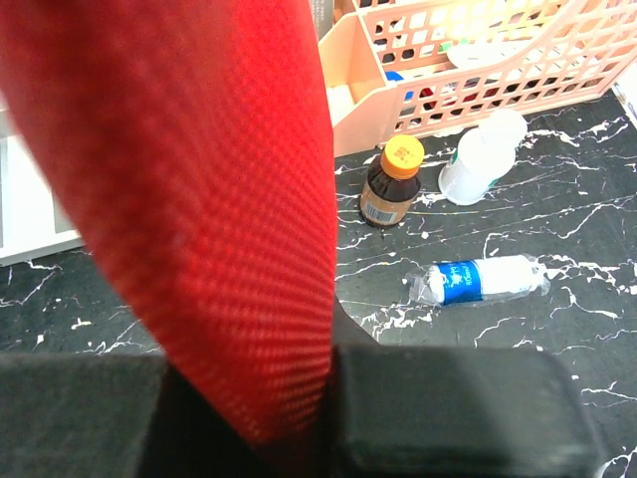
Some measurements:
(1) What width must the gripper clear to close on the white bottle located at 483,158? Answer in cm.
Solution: roughly 4.6 cm
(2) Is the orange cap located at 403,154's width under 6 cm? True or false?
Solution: True.
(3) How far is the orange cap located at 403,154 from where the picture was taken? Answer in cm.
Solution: I'd estimate 27.8 cm.
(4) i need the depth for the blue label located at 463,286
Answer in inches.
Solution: Close to 12.6 in.
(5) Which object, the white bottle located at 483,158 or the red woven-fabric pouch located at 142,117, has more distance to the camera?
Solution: The white bottle is further.
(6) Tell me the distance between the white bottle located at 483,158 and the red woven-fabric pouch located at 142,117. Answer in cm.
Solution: I'd say 31.0 cm.
